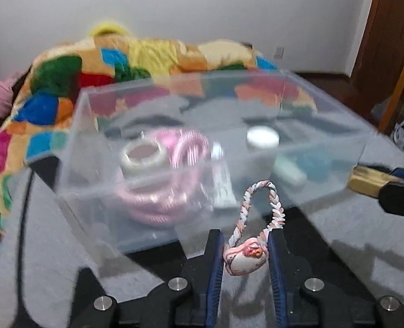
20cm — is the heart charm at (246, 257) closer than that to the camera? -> yes
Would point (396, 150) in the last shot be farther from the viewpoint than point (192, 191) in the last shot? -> yes
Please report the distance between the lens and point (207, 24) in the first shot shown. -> That's 156.2cm.
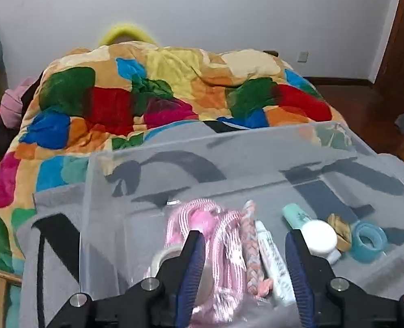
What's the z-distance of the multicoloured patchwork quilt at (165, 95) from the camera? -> About 68.9cm from the camera.
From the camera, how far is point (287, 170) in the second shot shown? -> Depth: 27.0cm.
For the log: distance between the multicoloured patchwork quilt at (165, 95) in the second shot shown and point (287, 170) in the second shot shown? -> They're about 50.8cm apart.
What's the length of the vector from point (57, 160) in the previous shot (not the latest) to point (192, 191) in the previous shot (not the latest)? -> Around 20.8cm, point to point.
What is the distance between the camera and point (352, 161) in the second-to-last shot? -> Around 20.3cm.
